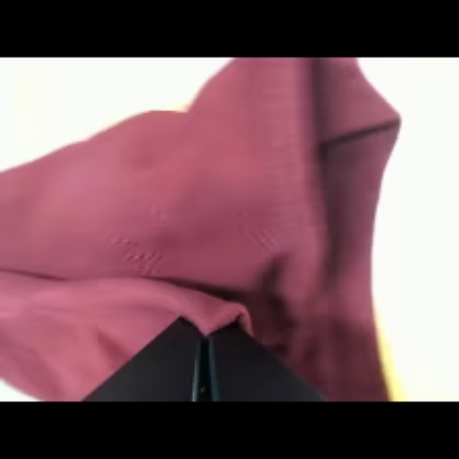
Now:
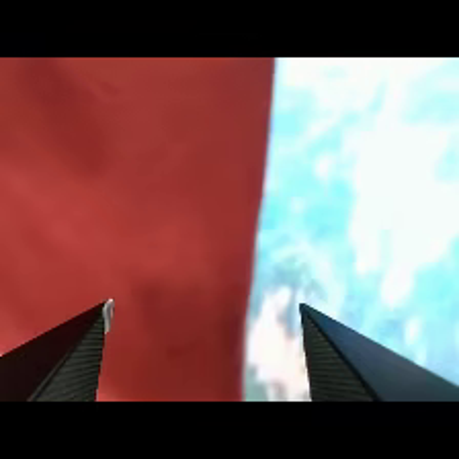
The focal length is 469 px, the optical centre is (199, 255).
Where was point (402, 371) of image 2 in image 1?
on the gripper
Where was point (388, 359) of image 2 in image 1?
on the gripper
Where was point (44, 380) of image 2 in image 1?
on the gripper
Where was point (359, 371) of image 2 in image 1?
on the gripper
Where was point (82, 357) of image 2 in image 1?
on the gripper
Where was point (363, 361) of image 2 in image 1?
on the gripper
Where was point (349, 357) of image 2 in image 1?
on the gripper
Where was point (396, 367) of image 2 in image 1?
on the gripper
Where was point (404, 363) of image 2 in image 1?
on the gripper
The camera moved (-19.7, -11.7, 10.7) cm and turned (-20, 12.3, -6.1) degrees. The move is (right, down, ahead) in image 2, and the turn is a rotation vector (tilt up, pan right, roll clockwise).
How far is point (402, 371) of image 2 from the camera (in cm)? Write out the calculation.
Match in image 1: it moves with the camera, so can't triangulate
Estimated depth ≈ 13.5 cm
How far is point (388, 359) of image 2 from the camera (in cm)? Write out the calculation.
Match in image 1: it moves with the camera, so can't triangulate
Estimated depth ≈ 14.3 cm
